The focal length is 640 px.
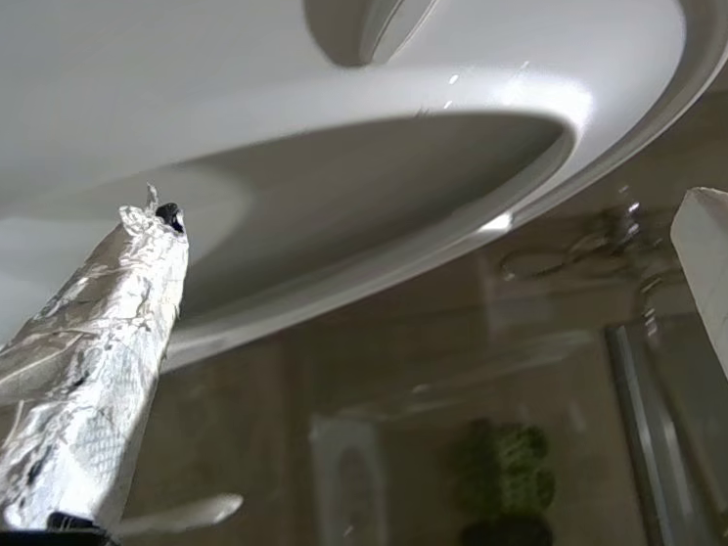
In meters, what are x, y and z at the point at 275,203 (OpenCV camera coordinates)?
(-0.051, -0.041, 0.367)

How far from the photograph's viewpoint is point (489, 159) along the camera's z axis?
0.321m

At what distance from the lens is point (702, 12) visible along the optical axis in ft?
0.706

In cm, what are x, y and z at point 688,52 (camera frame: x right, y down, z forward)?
(12.6, -8.6, 24.0)

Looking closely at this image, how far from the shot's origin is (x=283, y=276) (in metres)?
0.419

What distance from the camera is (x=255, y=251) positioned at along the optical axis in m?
0.400

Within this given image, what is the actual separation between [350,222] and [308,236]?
0.029m

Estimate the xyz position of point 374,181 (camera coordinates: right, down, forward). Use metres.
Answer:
(0.006, -0.051, 0.351)

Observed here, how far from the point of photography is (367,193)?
36.1 centimetres

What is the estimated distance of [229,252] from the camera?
0.398 m

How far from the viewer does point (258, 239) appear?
1.288 feet

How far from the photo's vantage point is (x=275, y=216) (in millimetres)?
377

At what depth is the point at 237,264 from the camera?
40.7 centimetres
